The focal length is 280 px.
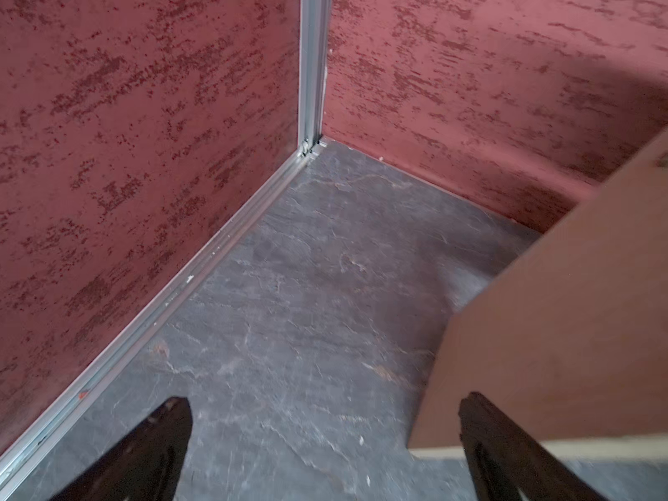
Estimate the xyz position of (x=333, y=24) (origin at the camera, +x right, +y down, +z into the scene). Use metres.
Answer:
(-0.002, -0.313, 0.413)

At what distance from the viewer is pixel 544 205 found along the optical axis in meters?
0.447

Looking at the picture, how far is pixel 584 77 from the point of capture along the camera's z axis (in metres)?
0.329

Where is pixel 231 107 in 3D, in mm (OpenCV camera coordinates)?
(-129, -167, 346)

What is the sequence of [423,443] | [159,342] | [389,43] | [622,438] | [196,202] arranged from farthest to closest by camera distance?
1. [389,43]
2. [196,202]
3. [159,342]
4. [423,443]
5. [622,438]

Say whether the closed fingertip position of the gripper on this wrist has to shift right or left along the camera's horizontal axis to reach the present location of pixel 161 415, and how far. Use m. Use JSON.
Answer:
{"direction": "left", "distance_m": 0.048}

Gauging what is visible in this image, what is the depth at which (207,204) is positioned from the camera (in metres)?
0.384

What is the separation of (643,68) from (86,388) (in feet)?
2.157

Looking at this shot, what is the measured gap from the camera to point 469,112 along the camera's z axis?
0.409 metres

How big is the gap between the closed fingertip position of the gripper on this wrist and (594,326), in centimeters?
12.6

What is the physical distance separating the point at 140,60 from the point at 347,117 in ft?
1.124

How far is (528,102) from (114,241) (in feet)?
1.669

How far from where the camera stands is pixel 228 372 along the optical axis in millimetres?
288

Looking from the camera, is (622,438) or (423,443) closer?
(622,438)

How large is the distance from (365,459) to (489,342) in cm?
15.4

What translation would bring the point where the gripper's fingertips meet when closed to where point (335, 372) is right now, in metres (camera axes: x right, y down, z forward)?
(0.004, 0.072, 0.206)

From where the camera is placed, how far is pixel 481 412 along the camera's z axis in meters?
0.088

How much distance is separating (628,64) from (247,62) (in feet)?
1.372

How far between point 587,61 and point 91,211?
527mm

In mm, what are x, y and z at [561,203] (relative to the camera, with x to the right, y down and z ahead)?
(339, -66, 432)

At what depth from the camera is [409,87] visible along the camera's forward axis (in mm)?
423

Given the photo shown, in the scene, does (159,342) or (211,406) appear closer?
(211,406)

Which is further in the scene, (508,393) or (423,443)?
(423,443)

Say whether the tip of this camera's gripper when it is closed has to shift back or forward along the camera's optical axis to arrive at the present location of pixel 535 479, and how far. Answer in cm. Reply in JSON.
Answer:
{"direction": "back", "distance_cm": 3.0}

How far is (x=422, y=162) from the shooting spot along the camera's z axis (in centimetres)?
49.6

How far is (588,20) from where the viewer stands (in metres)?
0.298

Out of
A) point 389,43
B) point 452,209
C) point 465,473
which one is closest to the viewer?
point 465,473
